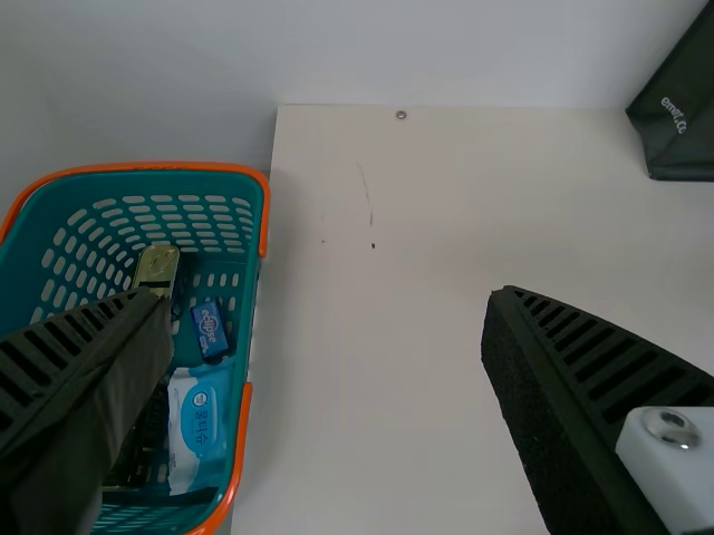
Q: Picture-wise, does getting the white-and-blue packet to the small blue box at (209, 329) require moving it down or up?
A: up
Q: Is the small blue box at (209, 329) too wide to fit between gripper fingers opened all the way to 7.6 centimetres? Yes or no?
A: no
